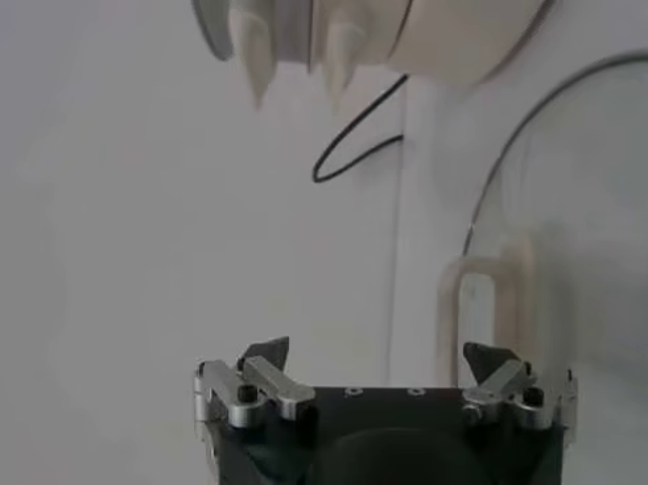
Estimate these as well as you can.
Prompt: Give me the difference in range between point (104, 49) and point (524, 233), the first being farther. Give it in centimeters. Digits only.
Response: 29.2

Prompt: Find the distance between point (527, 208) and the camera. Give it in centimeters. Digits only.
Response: 30.4

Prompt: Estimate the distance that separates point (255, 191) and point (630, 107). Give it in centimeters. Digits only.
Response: 46.2

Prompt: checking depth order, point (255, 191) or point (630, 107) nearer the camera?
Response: point (630, 107)

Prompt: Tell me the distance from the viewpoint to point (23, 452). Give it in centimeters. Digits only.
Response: 52.6

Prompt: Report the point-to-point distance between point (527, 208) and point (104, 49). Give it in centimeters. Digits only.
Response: 57.8

